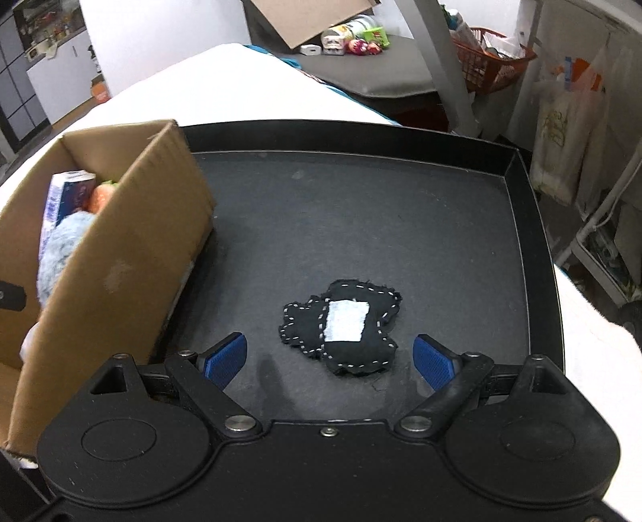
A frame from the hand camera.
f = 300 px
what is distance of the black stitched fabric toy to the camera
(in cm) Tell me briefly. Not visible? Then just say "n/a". From the viewpoint of this photo, the black stitched fabric toy is 14.8 centimetres away.
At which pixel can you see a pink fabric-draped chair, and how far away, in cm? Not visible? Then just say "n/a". n/a
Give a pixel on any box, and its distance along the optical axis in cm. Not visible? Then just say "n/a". 116,257, 11.2 centimetres
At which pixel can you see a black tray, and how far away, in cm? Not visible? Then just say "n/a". 526,257, 17.5 centimetres
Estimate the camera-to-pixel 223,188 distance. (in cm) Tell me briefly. From where the picture was taken, pixel 223,188 is about 23.1 centimetres away.
